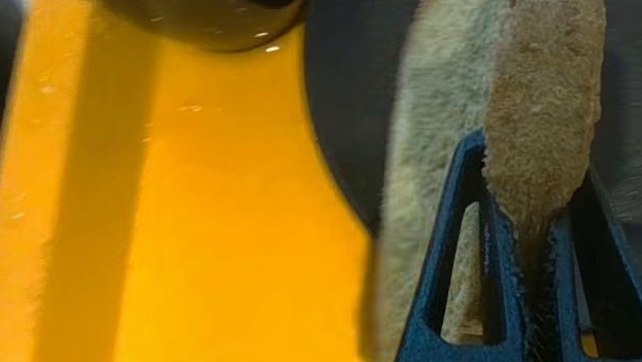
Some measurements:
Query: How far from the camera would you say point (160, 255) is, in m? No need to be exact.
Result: 0.26m.
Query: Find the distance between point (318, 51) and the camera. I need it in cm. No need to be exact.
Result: 24cm.
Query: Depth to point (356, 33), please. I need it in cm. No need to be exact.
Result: 24cm.
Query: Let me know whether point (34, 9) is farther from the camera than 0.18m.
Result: Yes.
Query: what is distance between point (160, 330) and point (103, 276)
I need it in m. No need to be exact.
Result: 0.03m.
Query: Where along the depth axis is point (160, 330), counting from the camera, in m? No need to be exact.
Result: 0.26m.
